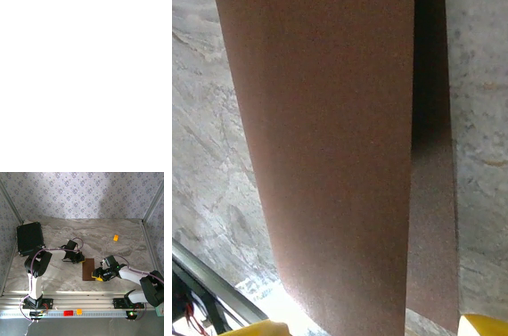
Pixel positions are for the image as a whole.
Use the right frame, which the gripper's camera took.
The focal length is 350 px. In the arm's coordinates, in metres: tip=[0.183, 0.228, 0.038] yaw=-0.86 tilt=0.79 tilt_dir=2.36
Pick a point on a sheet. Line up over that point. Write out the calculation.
Sheet: pixel (334, 148)
Where the gripper would land: (433, 285)
Error right in the image ≈ -0.036 m
Error up in the image ≈ 0.038 m
Image right, in the arm's axes = (cos(yaw), sin(yaw)) = (cos(-0.86), sin(-0.86)) = (0.652, -0.758)
Image up, in the arm's axes = (-sin(yaw), cos(yaw)) = (0.758, 0.652)
Move = error right × image right + error up × image up = -0.036 × (0.652, -0.758) + 0.038 × (0.758, 0.652) = (0.005, 0.052) m
Goal = tip + move = (0.183, 0.228) + (0.005, 0.052) = (0.188, 0.280) m
Distance to move = √(0.005² + 0.052²) = 0.052 m
Lined up before the move (within 0.02 m)? 0.052 ≥ 0.02, so no
